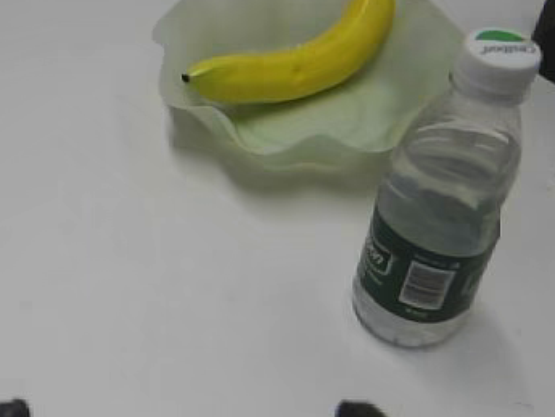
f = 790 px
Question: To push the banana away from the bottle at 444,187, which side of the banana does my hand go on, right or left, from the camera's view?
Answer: right

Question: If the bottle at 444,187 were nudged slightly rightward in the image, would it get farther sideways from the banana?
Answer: yes

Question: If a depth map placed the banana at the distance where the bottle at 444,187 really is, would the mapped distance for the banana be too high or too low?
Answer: too low

